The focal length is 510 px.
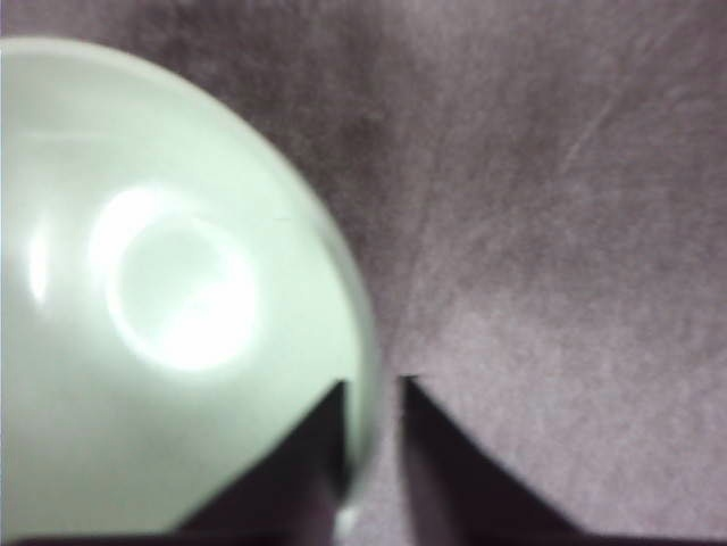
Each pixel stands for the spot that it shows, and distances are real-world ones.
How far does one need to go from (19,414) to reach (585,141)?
0.174 meters

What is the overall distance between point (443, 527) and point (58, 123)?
0.123 metres

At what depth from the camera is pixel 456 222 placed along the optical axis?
0.146 meters

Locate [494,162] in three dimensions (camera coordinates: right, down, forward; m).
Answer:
(0.033, -0.030, 0.140)

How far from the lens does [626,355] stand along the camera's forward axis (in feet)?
0.475

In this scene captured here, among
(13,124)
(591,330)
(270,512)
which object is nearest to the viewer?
(270,512)

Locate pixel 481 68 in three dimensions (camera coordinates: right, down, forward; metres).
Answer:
(0.028, -0.053, 0.136)

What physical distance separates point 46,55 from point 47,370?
94 millimetres

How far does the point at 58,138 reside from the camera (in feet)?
0.421

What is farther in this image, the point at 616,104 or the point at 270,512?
the point at 616,104

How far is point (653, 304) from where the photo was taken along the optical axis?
141 millimetres

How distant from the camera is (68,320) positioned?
154 millimetres

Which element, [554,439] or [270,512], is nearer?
[270,512]

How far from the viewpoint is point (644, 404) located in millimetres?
147

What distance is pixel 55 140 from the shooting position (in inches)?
5.08

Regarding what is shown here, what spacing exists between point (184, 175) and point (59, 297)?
0.056m

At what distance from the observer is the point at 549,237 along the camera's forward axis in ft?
0.466

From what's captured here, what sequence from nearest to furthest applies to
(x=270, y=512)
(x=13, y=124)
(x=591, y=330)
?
1. (x=270, y=512)
2. (x=13, y=124)
3. (x=591, y=330)

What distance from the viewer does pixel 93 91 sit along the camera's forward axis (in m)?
0.115

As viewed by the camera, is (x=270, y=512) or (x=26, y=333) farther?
(x=26, y=333)

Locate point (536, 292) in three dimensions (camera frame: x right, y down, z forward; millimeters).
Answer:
(46, 6, 146)

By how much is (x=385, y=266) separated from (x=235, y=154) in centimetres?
5.3
